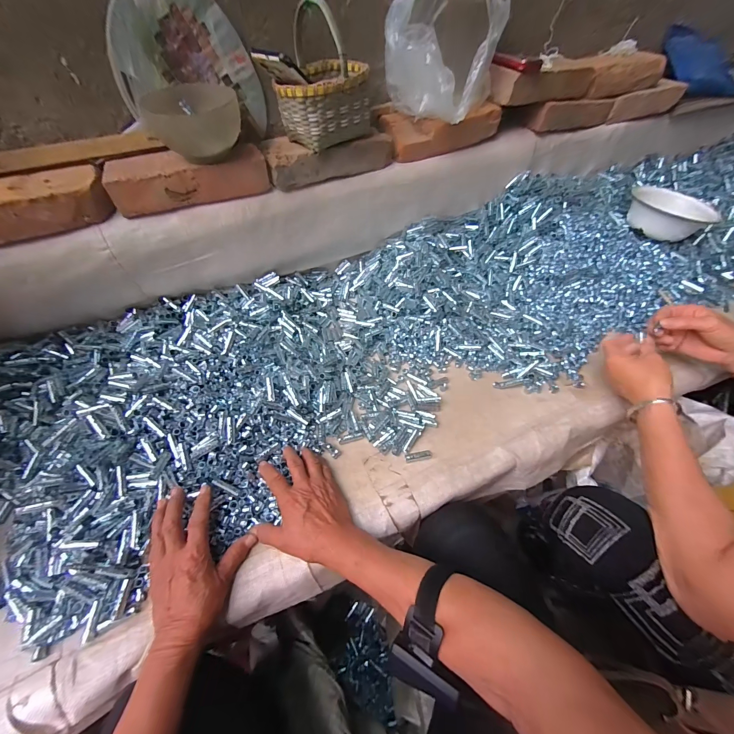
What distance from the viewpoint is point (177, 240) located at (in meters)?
0.54

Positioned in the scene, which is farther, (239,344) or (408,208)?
(408,208)

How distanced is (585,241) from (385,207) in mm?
421

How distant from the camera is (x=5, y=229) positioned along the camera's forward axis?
17.46 inches

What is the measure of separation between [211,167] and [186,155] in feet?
0.12

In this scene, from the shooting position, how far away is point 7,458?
46.9 cm

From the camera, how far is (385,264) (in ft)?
2.32

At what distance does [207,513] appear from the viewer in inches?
15.30

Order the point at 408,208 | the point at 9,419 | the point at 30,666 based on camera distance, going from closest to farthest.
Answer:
the point at 30,666
the point at 9,419
the point at 408,208

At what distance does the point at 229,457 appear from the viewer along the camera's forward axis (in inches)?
17.49

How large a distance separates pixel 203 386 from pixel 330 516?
28.0cm

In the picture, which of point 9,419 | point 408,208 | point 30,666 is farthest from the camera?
point 408,208

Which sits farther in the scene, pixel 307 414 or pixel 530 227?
pixel 530 227

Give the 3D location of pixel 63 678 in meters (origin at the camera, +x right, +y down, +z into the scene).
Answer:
(-0.313, 0.321, 0.326)

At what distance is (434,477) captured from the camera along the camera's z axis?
17.98 inches

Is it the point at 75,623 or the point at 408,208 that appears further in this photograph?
the point at 408,208

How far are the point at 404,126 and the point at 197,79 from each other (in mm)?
353

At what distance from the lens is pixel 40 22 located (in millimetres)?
408

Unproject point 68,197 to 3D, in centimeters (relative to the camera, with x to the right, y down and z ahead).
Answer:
(-43.2, -24.5, 45.7)

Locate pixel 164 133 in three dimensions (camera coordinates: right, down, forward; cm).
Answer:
(-28.6, -33.0, 44.6)

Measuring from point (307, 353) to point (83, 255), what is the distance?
38.8 centimetres

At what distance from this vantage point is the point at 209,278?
0.61 meters

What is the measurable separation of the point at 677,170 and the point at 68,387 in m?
1.60
